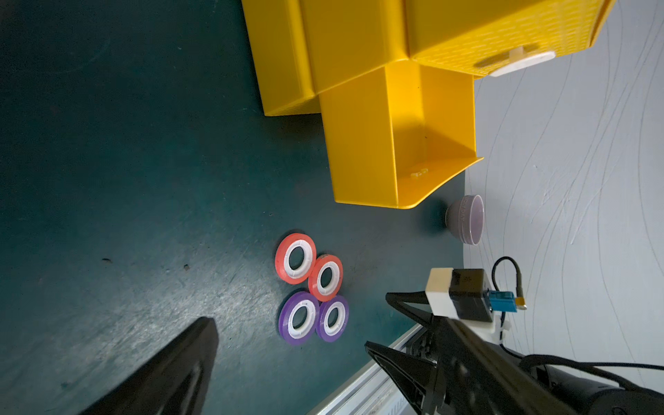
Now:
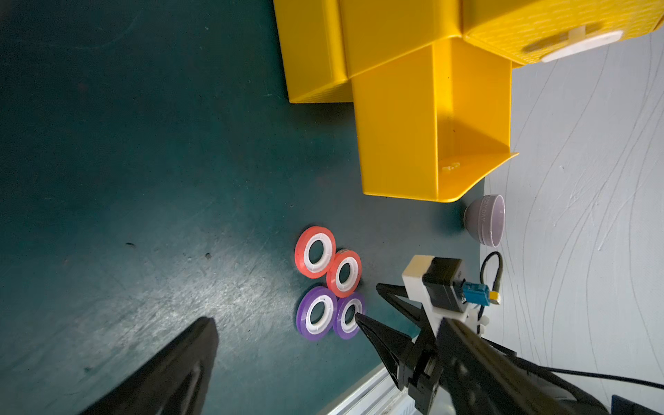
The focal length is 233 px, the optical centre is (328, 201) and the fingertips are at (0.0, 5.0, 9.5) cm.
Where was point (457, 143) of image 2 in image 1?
[428, 149]
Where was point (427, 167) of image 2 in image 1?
[387, 176]
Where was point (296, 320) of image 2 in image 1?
[278, 326]
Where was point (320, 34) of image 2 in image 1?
[289, 53]
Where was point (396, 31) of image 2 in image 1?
[354, 54]
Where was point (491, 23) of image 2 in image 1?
[432, 49]
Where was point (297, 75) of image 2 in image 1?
[270, 90]
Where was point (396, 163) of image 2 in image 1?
[360, 173]
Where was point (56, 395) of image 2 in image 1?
[33, 411]
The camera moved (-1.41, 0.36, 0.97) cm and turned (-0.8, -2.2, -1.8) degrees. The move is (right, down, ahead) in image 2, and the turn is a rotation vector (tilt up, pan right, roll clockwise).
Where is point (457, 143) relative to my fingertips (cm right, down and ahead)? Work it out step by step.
Match in image 1: (428, 149)
Lens distortion: small
Without the rotation = (428, 149) rotated by (0.8, 2.2, 1.8) degrees = (441, 148)
Disparity in x = 441 − 457 = -16 px
Pixels from centre = 441 − 328 = 113 px
Depth = (focal length × move right − pixels from centre × move ahead) ÷ disparity = (233 × (-1.41) − 113 × 0.97) ÷ (-16) = (-328.53 − 109.61) ÷ (-16) = -438.14 ÷ (-16) = 27.4 cm
Right of the camera ≈ 15.2 cm
Down from the camera ≈ -6.4 cm
From the fingertips = (right, down, depth) − fingertips = (15.2, -6.4, 27.4) − (0.0, 5.0, 9.5) = (15.2, -11.4, 17.9) cm
Is that point where the fingertips would close? no
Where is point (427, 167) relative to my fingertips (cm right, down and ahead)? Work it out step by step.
Match in image 1: (387, 176)
Lens distortion: small
Without the rotation = (387, 176) rotated by (0.8, 2.2, 1.8) degrees = (398, 174)
Disparity in x = 398 − 427 = -29 px
Pixels from centre = 398 − 328 = 70 px
Depth = (focal length × move right − pixels from centre × move ahead) ÷ disparity = (233 × (-1.41) − 70 × 0.97) ÷ (-29) = (-328.53 − 67.9) ÷ (-29) = -396.43 ÷ (-29) = 13.7 cm
Right of the camera = (x − centre x) × depth ÷ focal length = (427 − 328) × 13.7 ÷ 233 = 5.8 cm
Down from the camera = (y − centre y) × depth ÷ focal length = (167 − 201) × 13.7 ÷ 233 = -2.0 cm
From the fingertips = (right, down, depth) − fingertips = (5.8, -2.0, 13.7) − (0.0, 5.0, 9.5) = (5.8, -7.0, 4.2) cm
Is that point where the fingertips would close? no
